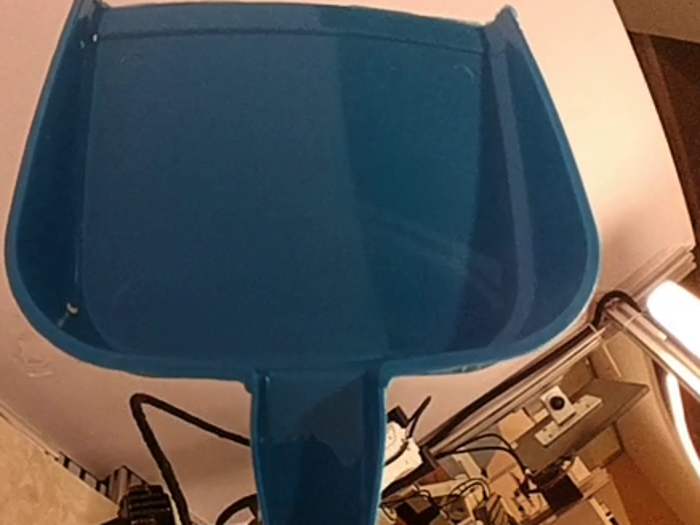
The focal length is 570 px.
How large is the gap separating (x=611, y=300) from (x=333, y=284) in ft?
2.608

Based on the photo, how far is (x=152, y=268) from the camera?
0.116 metres

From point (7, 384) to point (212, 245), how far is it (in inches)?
26.58

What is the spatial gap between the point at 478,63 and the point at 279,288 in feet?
0.282

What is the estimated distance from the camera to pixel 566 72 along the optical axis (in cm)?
65.7

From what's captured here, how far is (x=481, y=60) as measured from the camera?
0.151 meters

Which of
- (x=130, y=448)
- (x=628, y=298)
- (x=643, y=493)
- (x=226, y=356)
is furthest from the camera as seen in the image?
(x=643, y=493)

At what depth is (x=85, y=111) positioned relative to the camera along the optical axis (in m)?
0.126

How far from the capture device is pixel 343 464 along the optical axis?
3.25 inches

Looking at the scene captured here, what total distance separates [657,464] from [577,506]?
1.780 meters

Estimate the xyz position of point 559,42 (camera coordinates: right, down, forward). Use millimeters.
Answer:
(263, -274, 638)

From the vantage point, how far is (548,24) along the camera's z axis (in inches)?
24.63

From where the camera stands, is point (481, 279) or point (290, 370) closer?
point (290, 370)

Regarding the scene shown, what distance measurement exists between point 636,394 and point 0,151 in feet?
2.973

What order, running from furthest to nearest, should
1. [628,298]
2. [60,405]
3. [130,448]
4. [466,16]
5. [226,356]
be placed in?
[628,298] → [130,448] → [60,405] → [466,16] → [226,356]

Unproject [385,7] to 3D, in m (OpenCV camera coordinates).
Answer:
(0.042, -0.279, 0.577)

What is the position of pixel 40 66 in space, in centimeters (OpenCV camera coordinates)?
(-32.3, -21.2, 51.4)

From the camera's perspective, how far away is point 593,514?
3.440m

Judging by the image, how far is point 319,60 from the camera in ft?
0.470

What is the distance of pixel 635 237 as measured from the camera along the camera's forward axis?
0.792m

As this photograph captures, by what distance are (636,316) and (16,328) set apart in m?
0.848

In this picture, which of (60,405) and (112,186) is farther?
(60,405)
